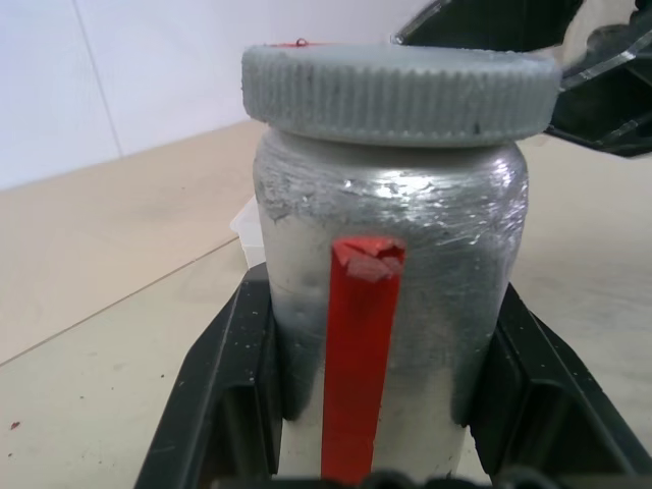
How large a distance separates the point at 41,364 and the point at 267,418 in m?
0.243

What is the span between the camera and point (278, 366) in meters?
0.073

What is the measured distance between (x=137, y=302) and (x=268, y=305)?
0.256 meters

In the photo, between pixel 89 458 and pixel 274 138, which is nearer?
pixel 274 138

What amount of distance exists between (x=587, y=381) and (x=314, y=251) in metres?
0.046

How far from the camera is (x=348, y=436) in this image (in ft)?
0.220

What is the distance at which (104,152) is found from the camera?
2.101 feet

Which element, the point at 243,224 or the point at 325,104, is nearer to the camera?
the point at 325,104

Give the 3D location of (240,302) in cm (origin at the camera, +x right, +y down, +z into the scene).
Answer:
(-1.6, 1.0, 7.3)

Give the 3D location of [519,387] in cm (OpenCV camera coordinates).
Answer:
(2.9, 2.2, 6.1)

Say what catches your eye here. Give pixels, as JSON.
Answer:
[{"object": "red strip", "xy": [360, 346]}]

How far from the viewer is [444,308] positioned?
0.060 metres

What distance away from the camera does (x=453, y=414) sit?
0.232ft

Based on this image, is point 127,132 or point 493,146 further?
point 127,132

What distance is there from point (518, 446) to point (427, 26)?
0.093m

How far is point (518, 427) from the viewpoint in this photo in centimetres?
6.3

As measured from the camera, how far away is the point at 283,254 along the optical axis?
63 millimetres

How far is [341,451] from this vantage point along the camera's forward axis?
69 mm
